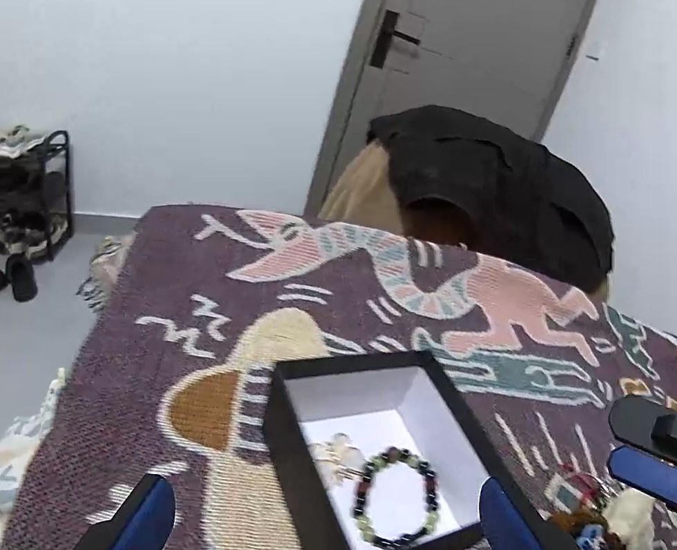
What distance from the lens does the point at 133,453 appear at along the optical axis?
202 millimetres

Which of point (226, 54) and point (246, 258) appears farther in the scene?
point (226, 54)

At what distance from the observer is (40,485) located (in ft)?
0.508

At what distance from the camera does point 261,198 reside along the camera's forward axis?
1721 mm

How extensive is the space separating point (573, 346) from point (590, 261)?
0.270 m

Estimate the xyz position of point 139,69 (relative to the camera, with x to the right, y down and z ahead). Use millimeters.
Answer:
(-715, -807, 1335)

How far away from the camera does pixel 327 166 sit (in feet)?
5.462

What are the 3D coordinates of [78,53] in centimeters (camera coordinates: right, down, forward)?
(-94.8, -90.4, 123.8)

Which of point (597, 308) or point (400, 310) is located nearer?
point (400, 310)

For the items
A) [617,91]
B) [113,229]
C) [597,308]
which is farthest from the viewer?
[113,229]

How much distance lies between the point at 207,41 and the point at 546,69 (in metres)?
1.319

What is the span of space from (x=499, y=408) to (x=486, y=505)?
24.6 cm

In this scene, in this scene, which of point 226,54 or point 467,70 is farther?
point 467,70

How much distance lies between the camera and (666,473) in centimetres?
15.1

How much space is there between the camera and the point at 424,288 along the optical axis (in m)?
0.446

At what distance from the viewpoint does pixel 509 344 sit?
406 millimetres

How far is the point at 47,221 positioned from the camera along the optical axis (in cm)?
137.8

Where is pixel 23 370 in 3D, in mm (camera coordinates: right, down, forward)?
(-955, 238, 1009)

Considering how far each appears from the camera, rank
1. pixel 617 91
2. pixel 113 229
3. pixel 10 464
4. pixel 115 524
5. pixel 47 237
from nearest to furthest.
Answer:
pixel 115 524, pixel 10 464, pixel 617 91, pixel 47 237, pixel 113 229

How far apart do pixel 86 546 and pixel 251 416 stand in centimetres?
19.0

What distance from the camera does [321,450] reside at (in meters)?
0.239

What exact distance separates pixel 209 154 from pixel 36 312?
2.863 feet

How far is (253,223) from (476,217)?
37.5cm
